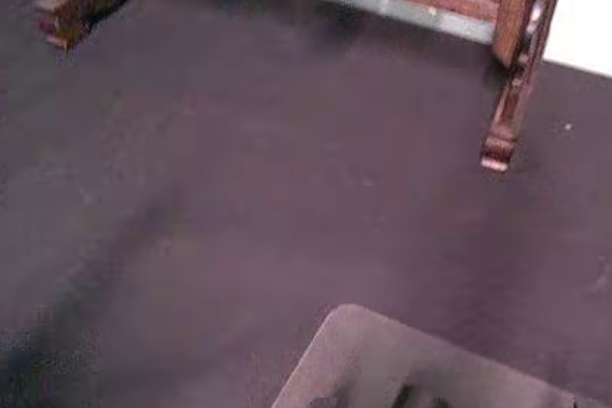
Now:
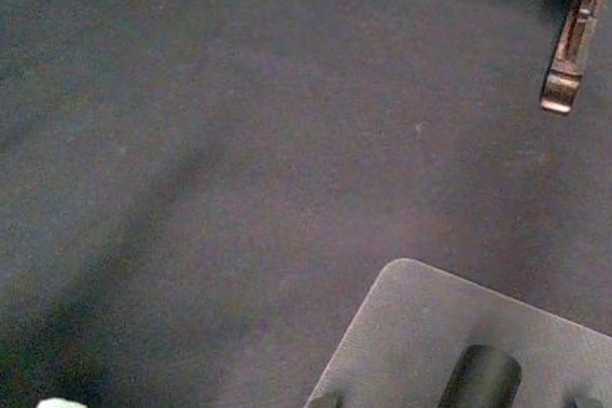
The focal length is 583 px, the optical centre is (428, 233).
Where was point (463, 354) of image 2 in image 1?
[399, 393]
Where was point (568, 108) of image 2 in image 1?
[505, 166]
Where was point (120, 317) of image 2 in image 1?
[79, 358]
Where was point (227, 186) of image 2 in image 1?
[187, 235]
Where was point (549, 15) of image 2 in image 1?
[491, 78]
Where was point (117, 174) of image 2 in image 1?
[82, 222]
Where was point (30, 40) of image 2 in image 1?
[3, 91]
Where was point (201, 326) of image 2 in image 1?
[156, 367]
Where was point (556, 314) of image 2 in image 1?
[485, 357]
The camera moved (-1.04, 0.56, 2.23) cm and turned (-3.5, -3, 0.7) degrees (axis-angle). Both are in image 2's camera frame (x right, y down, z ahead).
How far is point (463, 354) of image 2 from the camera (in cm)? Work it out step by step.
Match in image 1: (399, 393)
Lens distortion: small
Without the rotation = (399, 393) rotated by (3.5, 3, -0.7) degrees = (431, 355)
Parallax in x = 431 - 463 = -32 px
Pixels from centre = 431 - 428 = 3 px
Depth = (focal length * move right - pixels from centre * move ahead) / parallax = (583 * (-1.04) - 3 * 2.23) / (-32) = (-606.32 - 6.69) / (-32) = -613.01 / (-32) = 19.2 cm
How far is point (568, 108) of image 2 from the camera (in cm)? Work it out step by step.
Match in image 1: (505, 166)
Lens distortion: small
Without the rotation = (505, 166) rotated by (3.5, 3, -0.7) degrees = (536, 128)
Parallax in x = 536 - 568 = -32 px
Pixels from centre = 536 - 428 = 108 px
Depth = (focal length * move right - pixels from centre * move ahead) / parallax = (583 * (-1.04) - 108 * 2.23) / (-32) = (-606.32 - 240.84) / (-32) = -847.16 / (-32) = 26.5 cm
